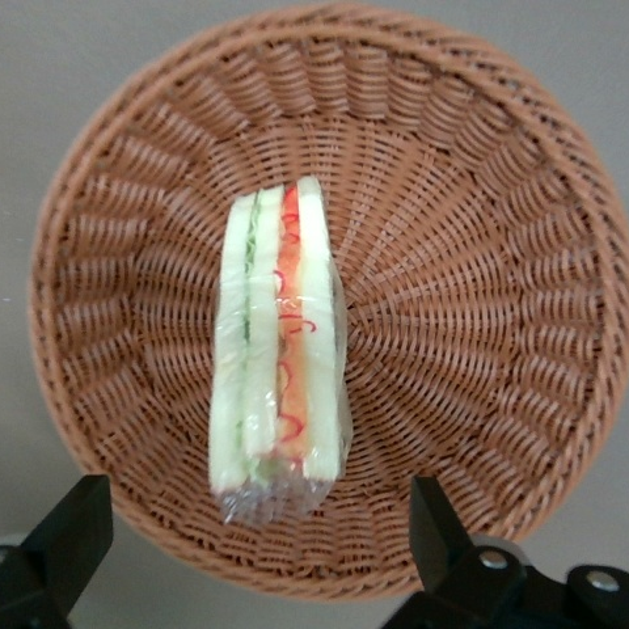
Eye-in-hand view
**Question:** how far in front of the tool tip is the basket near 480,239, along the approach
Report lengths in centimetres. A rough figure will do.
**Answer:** Approx. 12 centimetres.

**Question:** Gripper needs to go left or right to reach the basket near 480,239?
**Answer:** Right.

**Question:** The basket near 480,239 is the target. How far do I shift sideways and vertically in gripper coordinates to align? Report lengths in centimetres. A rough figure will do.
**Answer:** 11 centimetres right, 8 centimetres up.

